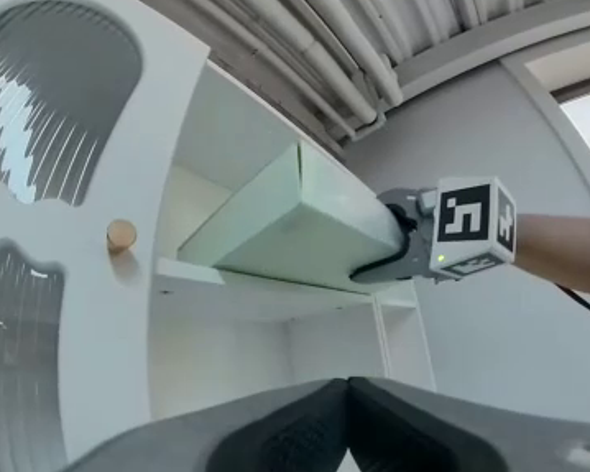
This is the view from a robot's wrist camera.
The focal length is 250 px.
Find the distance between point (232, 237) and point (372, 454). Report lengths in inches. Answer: 7.6 in
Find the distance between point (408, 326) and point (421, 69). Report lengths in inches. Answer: 49.8 in
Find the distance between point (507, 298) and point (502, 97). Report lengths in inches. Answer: 37.9 in
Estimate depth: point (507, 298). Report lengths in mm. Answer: 684 mm
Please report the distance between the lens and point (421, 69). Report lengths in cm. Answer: 106.7 cm
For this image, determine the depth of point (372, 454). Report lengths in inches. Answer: 3.0 in
